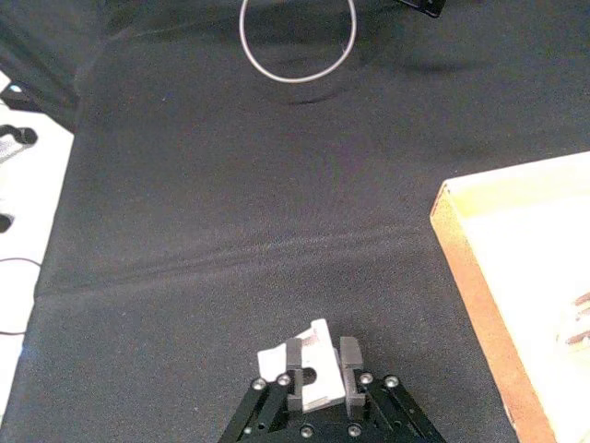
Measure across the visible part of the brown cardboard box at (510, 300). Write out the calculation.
Actual size ≈ 13.2 cm
Edge pixels: (510, 168), (510, 419)
Size in pixels = 419 - 168 = 251 px
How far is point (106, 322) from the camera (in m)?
0.222
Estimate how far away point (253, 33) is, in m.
0.348
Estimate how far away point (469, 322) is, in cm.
20.4
